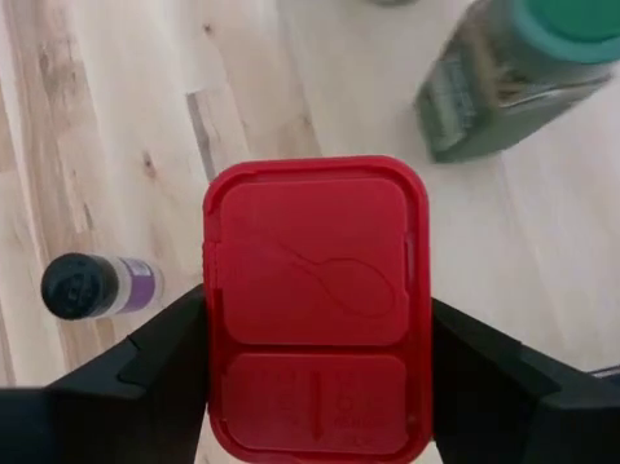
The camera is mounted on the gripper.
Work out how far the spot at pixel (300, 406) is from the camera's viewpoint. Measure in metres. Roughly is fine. 0.09 metres
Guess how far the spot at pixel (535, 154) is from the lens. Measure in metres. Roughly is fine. 0.23 metres
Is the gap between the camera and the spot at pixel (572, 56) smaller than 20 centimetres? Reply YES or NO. YES
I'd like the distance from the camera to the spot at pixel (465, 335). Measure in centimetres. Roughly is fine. 8 centimetres
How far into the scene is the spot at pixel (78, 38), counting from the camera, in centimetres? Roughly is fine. 40 centimetres
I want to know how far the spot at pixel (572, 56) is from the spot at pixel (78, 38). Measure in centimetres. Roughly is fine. 43 centimetres
